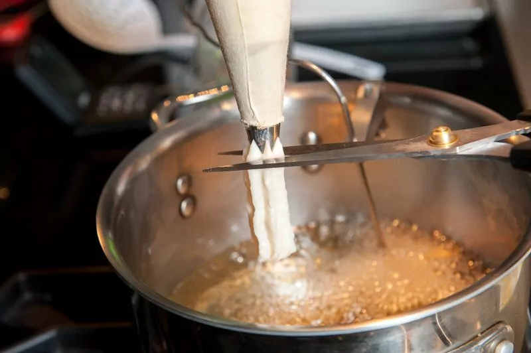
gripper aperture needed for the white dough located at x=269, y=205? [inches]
0.8 in
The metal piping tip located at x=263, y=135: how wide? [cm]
1.6 cm
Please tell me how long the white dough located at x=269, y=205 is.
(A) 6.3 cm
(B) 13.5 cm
A
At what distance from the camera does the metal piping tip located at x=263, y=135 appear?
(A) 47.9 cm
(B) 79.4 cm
A
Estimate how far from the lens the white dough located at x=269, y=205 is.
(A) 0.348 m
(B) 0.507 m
B
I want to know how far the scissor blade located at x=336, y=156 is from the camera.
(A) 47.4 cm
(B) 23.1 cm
A
